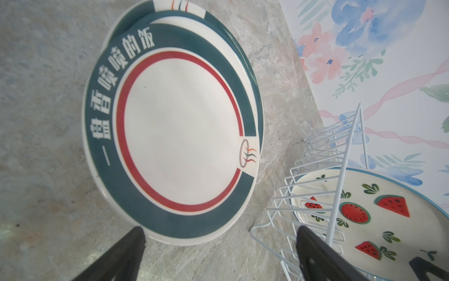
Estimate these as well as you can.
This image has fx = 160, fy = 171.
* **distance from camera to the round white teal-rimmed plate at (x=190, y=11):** 16.0 centimetres.
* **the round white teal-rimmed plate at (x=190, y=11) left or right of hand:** Left.
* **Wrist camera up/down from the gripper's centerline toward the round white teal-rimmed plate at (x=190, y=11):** Up.
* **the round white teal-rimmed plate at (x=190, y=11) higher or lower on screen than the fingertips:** Higher.
